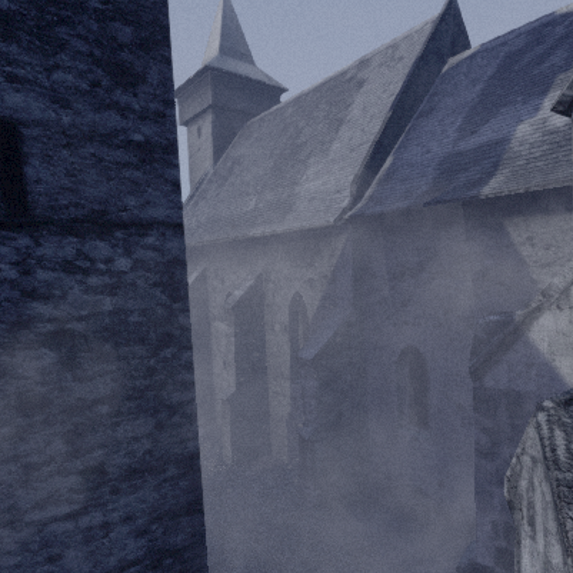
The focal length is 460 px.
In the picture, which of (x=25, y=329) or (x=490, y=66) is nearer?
(x=25, y=329)

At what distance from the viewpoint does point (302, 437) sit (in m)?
11.0

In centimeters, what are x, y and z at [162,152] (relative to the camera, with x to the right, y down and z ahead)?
(-115, -128, 471)

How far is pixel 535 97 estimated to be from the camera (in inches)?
349

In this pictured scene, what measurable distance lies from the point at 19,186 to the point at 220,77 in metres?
20.9

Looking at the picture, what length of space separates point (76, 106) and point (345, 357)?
8273mm

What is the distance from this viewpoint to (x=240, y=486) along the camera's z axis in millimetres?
12581

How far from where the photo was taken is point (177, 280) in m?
4.80

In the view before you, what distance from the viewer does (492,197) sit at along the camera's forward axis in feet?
27.0

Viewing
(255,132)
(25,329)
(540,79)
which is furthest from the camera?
(255,132)

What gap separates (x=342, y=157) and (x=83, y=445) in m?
10.6

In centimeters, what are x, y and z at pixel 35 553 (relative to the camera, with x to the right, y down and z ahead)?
(-215, 233, 414)

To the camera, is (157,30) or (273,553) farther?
(273,553)

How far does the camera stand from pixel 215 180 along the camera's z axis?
71.5 feet

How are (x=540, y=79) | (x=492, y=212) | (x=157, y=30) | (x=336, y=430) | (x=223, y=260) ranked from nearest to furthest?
1. (x=157, y=30)
2. (x=492, y=212)
3. (x=540, y=79)
4. (x=336, y=430)
5. (x=223, y=260)

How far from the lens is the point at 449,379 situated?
30.2 feet

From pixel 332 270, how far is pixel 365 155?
125 inches

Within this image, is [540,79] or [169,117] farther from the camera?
[540,79]

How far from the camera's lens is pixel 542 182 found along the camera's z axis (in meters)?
6.88

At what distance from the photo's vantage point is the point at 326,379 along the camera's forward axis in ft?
35.7

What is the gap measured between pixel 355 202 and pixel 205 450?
944 centimetres

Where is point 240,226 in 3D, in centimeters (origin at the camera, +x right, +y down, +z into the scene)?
(-141, -195, 1575)

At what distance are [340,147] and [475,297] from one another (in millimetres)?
6768
